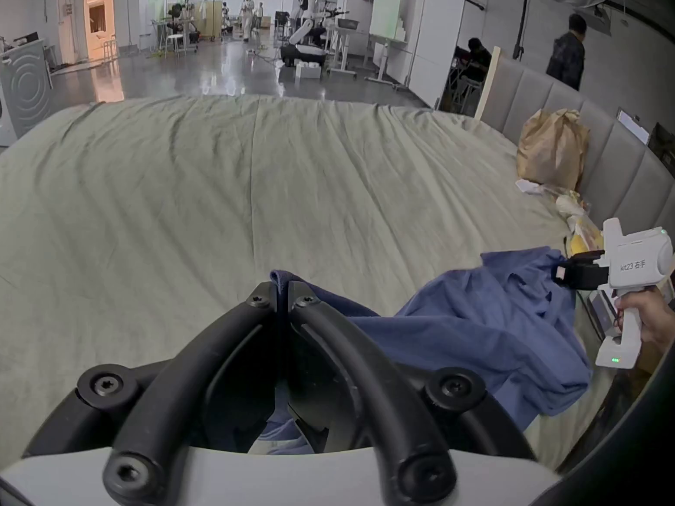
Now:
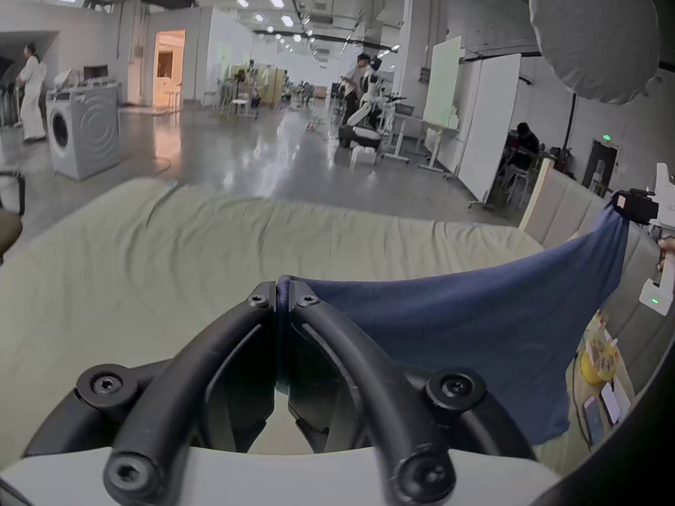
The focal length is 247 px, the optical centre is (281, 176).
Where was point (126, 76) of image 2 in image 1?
[57, 38]
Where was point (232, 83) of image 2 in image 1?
[167, 21]
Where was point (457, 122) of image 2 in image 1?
[404, 35]
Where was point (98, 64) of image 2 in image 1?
[27, 33]
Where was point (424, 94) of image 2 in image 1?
[369, 12]
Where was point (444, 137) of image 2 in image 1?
[392, 50]
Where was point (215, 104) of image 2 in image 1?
[152, 45]
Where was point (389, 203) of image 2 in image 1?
hidden
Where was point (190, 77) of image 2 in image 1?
[123, 23]
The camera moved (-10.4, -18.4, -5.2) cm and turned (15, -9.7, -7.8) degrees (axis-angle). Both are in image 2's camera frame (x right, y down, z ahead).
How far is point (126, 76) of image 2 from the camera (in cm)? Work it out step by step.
Match in image 1: (57, 38)
Lens distortion: too large to triangulate
Estimated depth ≈ 560.9 cm
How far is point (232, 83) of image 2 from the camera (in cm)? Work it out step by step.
Match in image 1: (167, 21)
Lens distortion: too large to triangulate
Estimated depth ≈ 586.5 cm
